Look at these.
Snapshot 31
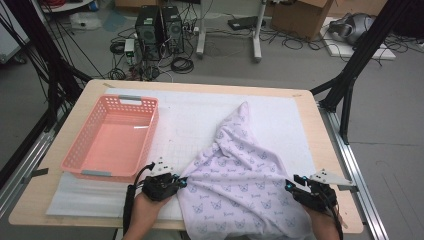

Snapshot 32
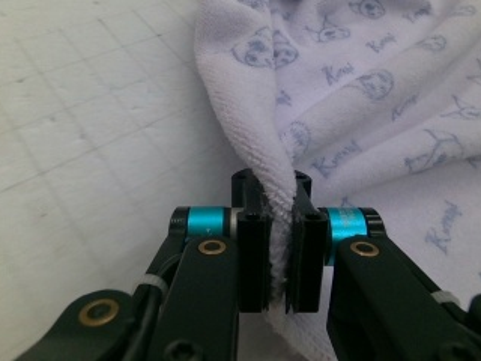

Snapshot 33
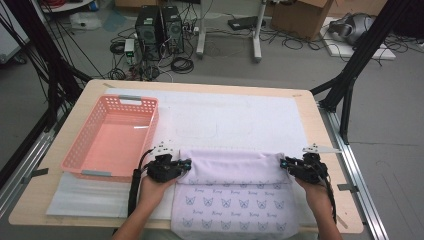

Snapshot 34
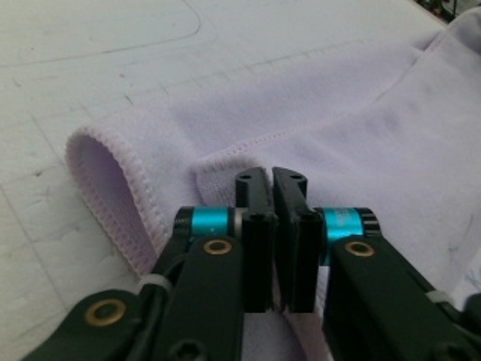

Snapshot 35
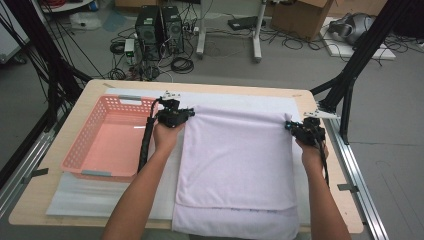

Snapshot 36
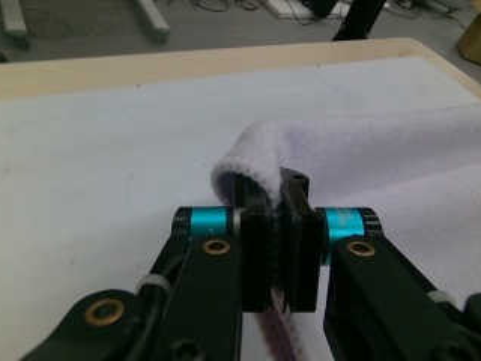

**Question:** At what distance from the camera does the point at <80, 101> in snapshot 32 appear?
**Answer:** 133 millimeters

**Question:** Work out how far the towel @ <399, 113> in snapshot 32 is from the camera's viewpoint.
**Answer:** 158 millimeters

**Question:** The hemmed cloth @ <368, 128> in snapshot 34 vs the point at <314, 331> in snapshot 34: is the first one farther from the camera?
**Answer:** yep

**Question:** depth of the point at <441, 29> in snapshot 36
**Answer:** 2591 millimeters

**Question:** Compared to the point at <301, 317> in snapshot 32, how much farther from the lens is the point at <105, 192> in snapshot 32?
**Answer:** 29 millimeters

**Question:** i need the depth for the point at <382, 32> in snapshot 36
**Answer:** 2220 millimeters

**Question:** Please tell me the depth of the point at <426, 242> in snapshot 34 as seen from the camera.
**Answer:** 134 millimeters

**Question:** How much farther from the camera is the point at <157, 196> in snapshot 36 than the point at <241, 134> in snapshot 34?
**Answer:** 53 millimeters

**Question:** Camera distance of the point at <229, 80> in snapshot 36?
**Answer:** 297 millimeters

